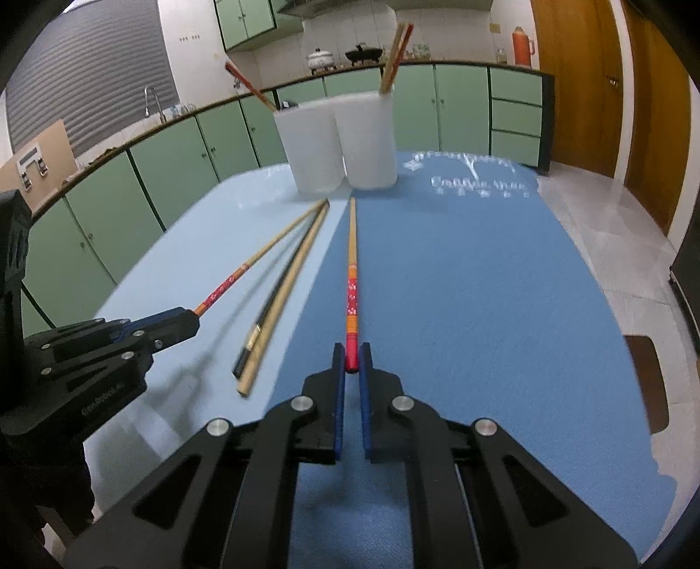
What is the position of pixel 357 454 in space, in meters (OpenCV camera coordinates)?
(0.003, 0.084, 0.116)

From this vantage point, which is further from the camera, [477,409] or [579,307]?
[579,307]

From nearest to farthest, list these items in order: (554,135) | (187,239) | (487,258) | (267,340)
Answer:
(267,340), (487,258), (187,239), (554,135)

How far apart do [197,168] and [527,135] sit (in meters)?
2.17

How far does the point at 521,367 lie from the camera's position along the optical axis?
0.13 meters

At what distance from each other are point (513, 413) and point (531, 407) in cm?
1.2

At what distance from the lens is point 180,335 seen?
0.453 feet

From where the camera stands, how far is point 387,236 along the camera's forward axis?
0.809 feet

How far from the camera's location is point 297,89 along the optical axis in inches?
67.01

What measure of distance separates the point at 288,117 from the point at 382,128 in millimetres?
115

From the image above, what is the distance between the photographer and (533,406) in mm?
112

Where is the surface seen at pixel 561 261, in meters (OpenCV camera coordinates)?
(0.188, -0.022, 0.184)

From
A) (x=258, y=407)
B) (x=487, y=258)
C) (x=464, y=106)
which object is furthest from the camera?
(x=464, y=106)

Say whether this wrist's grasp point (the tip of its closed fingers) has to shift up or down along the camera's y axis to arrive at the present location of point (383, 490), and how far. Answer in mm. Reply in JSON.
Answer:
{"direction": "down", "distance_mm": 61}

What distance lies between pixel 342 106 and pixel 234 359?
0.28 meters

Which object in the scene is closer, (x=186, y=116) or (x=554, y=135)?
(x=186, y=116)

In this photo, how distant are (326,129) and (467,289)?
24.7 cm

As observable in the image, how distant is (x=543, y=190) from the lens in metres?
1.30

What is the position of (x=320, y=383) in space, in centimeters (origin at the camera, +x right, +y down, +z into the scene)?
(-1.1, 3.5, 9.2)

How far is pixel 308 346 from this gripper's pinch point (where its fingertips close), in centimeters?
5.0

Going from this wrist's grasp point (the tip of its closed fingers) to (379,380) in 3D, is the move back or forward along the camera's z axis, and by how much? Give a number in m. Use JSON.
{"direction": "back", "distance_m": 0.034}

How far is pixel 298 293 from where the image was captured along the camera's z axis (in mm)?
209

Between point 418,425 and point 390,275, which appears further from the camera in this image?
point 390,275

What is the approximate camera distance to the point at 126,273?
1.07 m

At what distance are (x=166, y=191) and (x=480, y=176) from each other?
5.129 ft

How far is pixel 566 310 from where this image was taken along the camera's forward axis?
0.15 metres

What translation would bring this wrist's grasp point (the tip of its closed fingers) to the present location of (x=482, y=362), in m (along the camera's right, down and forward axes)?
(0.077, 0.008, 0.011)
